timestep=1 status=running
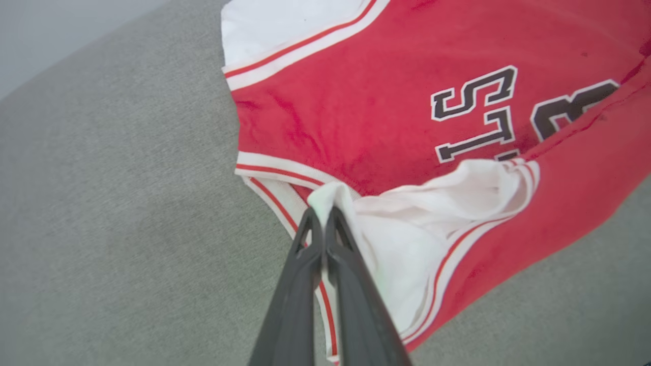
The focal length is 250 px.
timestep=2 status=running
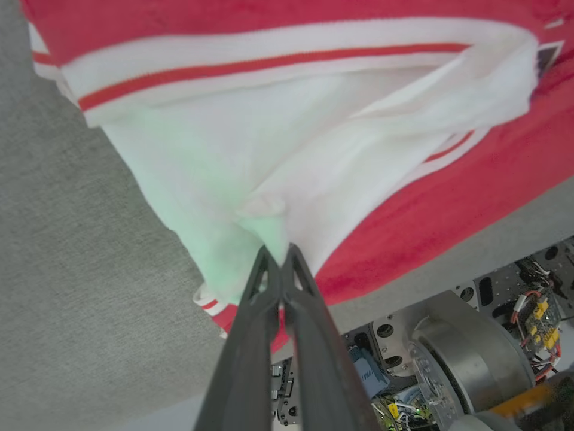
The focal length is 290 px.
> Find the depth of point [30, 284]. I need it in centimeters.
14.7 cm
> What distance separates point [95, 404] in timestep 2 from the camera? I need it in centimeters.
19.6 cm
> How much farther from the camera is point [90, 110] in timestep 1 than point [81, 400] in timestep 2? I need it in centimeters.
5.9 cm
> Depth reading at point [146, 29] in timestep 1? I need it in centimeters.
26.5 cm
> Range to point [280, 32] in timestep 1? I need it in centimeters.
22.9 cm
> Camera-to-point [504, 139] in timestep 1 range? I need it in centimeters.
18.6 cm
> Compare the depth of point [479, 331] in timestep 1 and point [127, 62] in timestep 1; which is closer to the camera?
Point [479, 331] in timestep 1
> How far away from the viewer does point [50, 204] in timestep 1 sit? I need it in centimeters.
23.6 cm
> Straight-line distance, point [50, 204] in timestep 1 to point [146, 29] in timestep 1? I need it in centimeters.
20.6 cm
